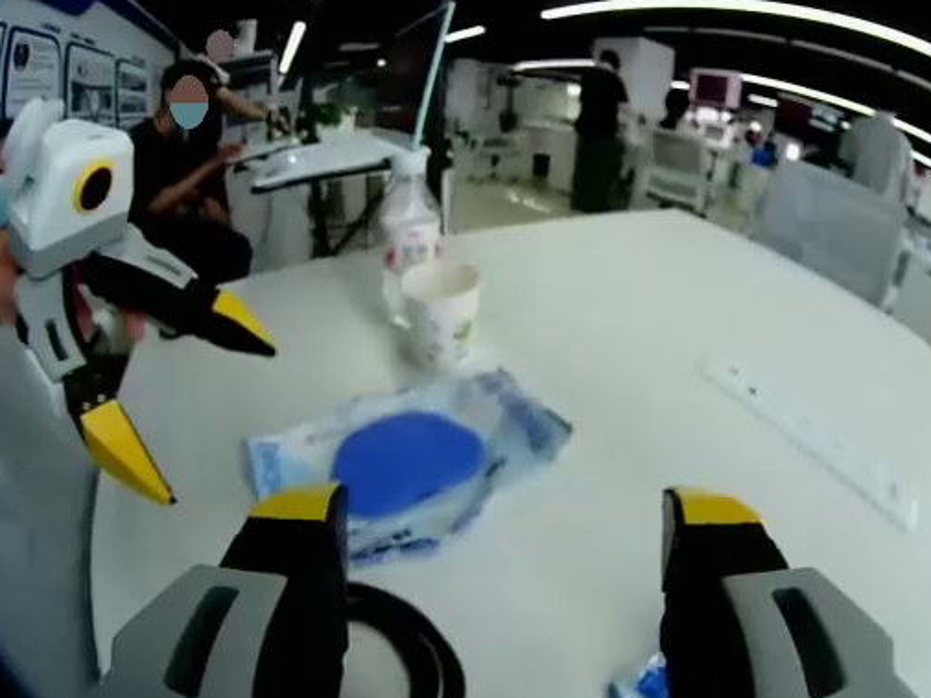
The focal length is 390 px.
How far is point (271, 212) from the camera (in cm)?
151.4
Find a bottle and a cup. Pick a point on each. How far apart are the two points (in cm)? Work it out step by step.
Bottle: pixel (410, 212), depth ≈ 34.4 cm
Cup: pixel (434, 321), depth ≈ 30.6 cm
Offset across the image ≈ 10.4 cm
Depth offset = 34.4 − 30.6 = 3.8 cm
Total distance = √(offset across the image² + depth offset²) = √(10.4² + 3.8²) = 11.1 cm
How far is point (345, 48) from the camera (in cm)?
403.6
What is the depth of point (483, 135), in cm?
454.2
